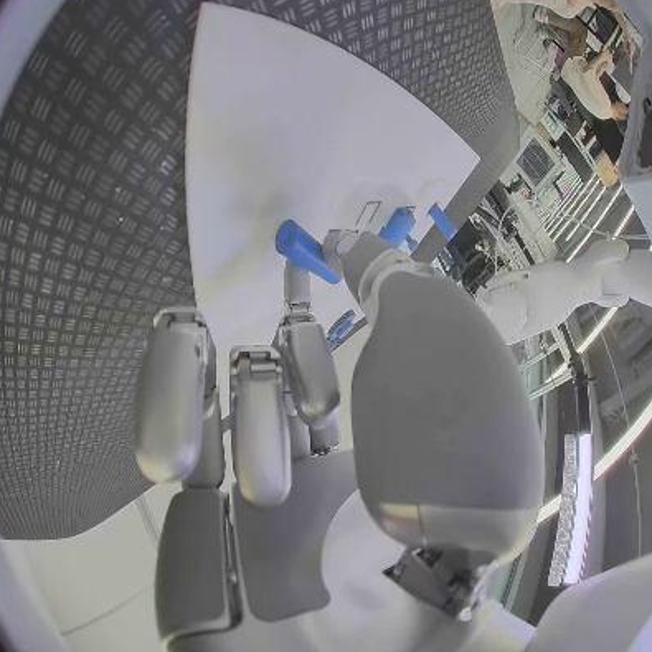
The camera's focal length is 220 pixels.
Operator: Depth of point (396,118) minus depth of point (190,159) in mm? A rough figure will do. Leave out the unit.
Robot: 46
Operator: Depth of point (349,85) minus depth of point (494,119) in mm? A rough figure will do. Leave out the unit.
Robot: -105
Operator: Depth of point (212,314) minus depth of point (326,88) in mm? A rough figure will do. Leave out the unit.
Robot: 67
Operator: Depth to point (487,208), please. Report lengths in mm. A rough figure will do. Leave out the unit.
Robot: 623
